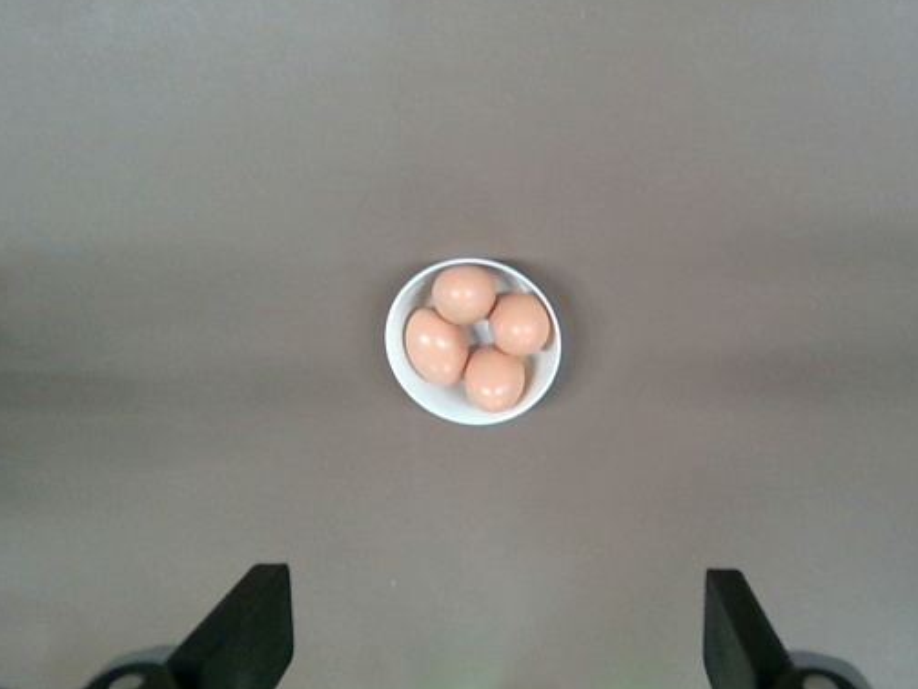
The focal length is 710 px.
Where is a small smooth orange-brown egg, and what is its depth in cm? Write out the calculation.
Position in the image: (463, 288)
Endpoints: (432, 294), (494, 294)
Apparent size = 494 − 432 = 62 px
Physical size ≈ 4.1 cm
Distance = focal length × physical size / apparent size = 710 × 4.1 / 62 = 47.0 cm
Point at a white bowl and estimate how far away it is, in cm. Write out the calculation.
Position in the image: (447, 401)
Endpoints: (387, 341), (560, 341)
Apparent size = 560 − 387 = 173 px
Physical size ≈ 12.0 cm
Distance = focal length × physical size / apparent size = 710 × 12.0 / 173 = 49.2 cm
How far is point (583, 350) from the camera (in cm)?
52.6
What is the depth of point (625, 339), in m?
0.52
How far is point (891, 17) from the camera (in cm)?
44.3
